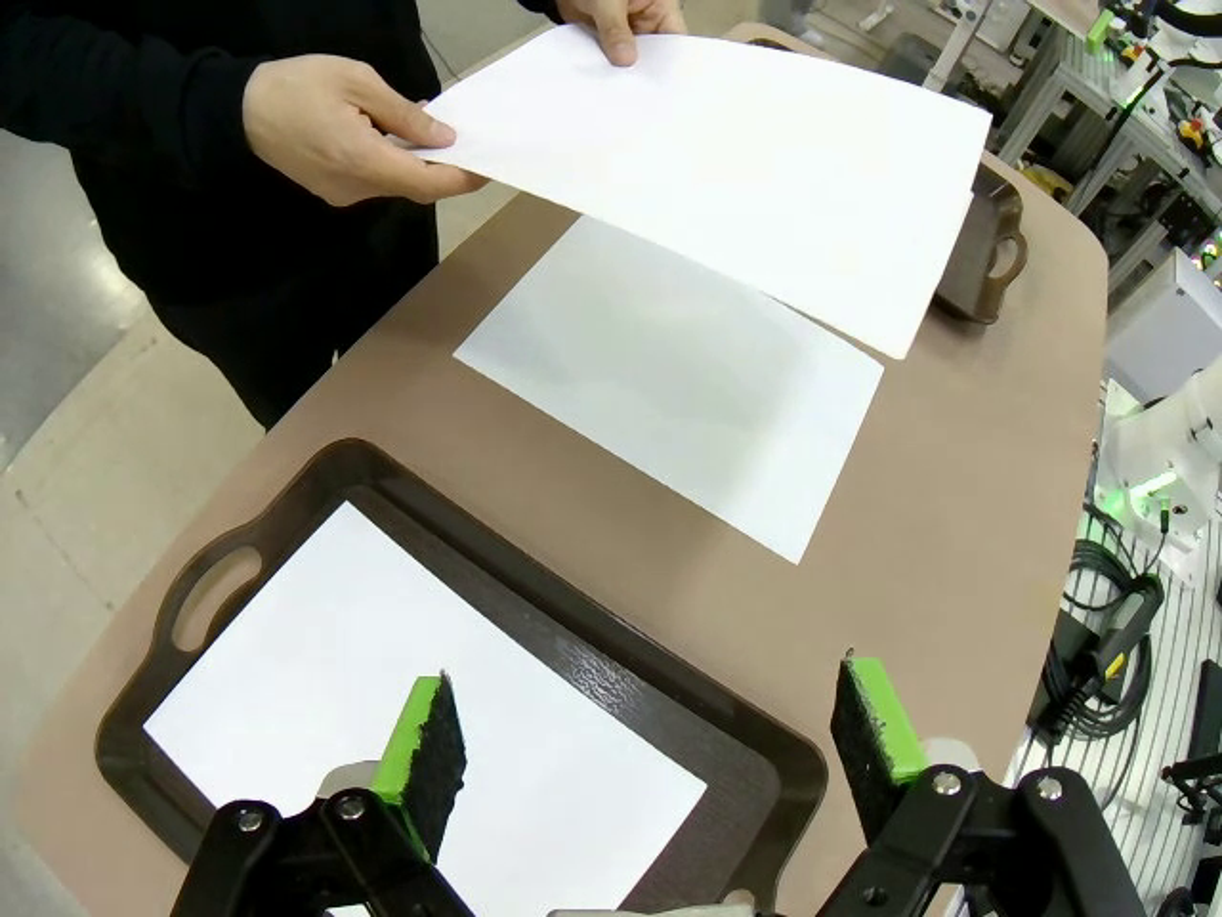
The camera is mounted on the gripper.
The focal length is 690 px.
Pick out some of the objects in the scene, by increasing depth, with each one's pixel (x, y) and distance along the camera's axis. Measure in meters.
dark brown tray: [766, 782]; 0.404 m
dark brown tray: [990, 251]; 0.666 m

